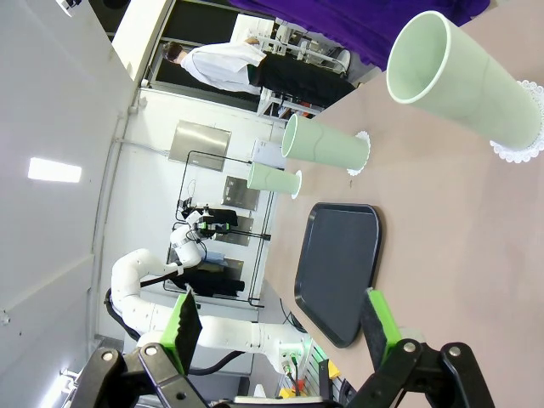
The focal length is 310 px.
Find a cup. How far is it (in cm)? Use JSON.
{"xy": [310, 140], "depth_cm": 56.6}
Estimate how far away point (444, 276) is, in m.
0.334
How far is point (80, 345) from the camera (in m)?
3.648
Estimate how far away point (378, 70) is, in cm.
225.8
